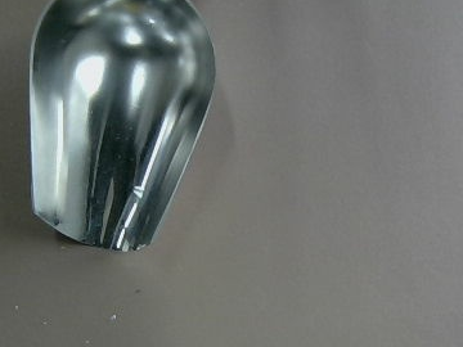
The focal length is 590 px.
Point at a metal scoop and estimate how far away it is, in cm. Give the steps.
Location: (121, 50)
Edges: (31, 93), (211, 93)
Apparent span = 211 − 31 = 180 px
True span ≈ 9.5 cm
Depth = focal length × true span ÷ apparent span = 590 × 9.5 ÷ 180 = 31.1 cm
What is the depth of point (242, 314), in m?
0.348
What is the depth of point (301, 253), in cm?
35.0
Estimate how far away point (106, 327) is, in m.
0.346
